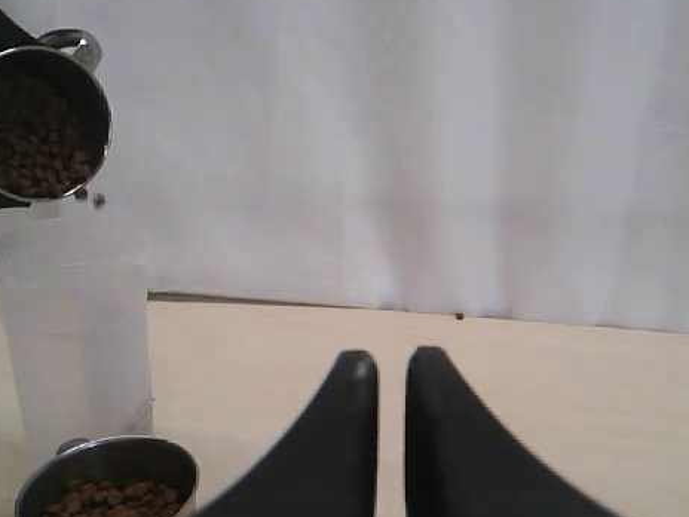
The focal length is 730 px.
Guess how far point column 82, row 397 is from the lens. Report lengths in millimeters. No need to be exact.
422 mm

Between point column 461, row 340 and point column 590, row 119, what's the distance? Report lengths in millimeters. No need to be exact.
230 mm

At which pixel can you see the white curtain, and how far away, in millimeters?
column 489, row 103, 641 mm

